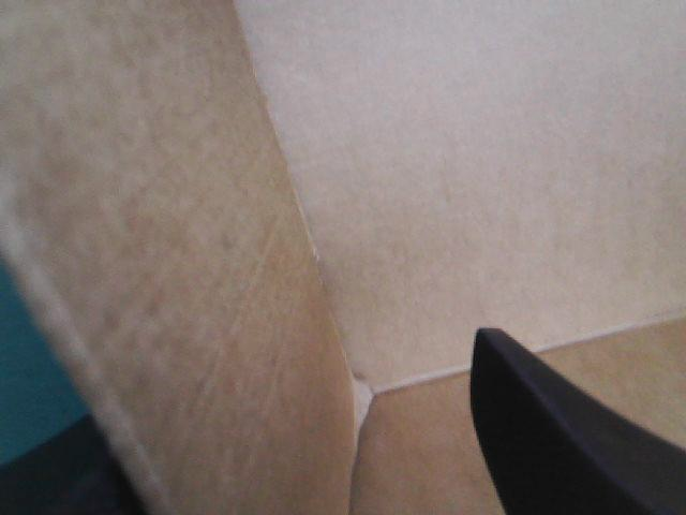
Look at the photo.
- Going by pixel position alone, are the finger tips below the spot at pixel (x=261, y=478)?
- No.
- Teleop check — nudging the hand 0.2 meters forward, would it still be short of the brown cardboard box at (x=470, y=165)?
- No.
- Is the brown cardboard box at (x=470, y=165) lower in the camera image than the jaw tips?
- No.
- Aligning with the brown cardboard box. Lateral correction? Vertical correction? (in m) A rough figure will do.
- Right by 0.05 meters, then up by 0.03 meters.
